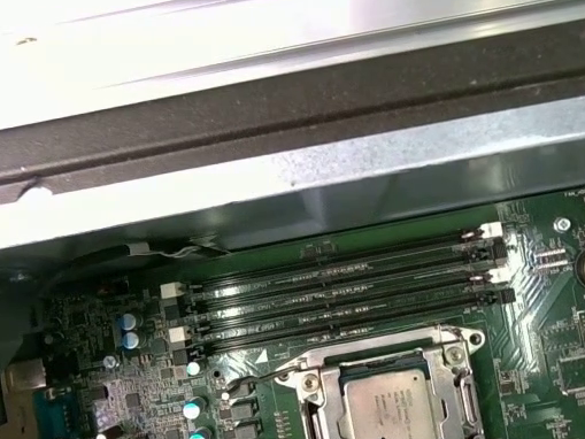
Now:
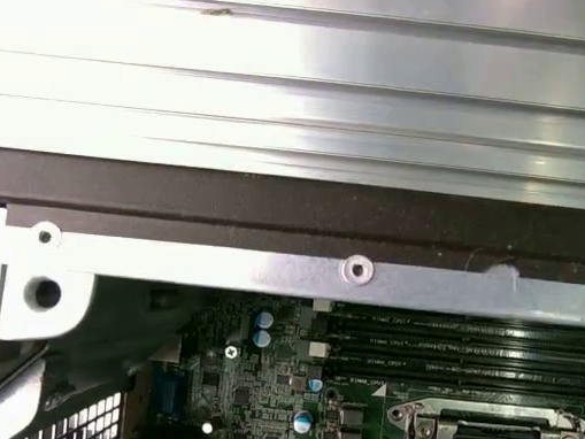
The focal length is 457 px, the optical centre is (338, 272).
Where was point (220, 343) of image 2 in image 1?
[98, 356]
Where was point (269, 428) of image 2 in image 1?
[167, 422]
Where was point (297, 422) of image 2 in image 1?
[185, 409]
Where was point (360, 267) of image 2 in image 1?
moved
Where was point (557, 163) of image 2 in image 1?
hidden
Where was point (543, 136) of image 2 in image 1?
hidden
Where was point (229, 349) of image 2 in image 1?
[107, 360]
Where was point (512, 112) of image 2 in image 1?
[325, 52]
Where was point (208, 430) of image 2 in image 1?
out of view
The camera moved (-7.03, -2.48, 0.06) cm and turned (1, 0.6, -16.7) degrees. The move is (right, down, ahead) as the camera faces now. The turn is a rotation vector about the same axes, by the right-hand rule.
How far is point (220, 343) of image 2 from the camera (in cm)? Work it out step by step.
Match in image 1: (98, 356)
Lens distortion: small
With the camera's turn undone = (98, 356) rotated by (-1, -0.6, 16.7) degrees = (76, 291)
Shift in x = 76 - 220 = -144 px
Pixels from centre = 76 - 338 = -262 px
Depth = (focal length * move right - pixels from centre * move ahead) / shift = (457 * (-7.03) - (-262) * 0.06) / (-144) = (-3212.71 - (-15.72)) / (-144) = -3196.99 / (-144) = 22.2 cm
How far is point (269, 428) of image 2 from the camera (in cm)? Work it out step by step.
Match in image 1: (167, 422)
Lens distortion: small
With the camera's turn undone = (167, 422) rotated by (-1, -0.6, 16.7) degrees = (123, 375)
Shift in x = 123 - 269 = -146 px
Pixels from centre = 123 - 338 = -215 px
Depth = (focal length * move right - pixels from centre * move ahead) / shift = (457 * (-7.03) - (-215) * 0.06) / (-146) = (-3212.71 - (-12.9)) / (-146) = -3199.81 / (-146) = 21.9 cm
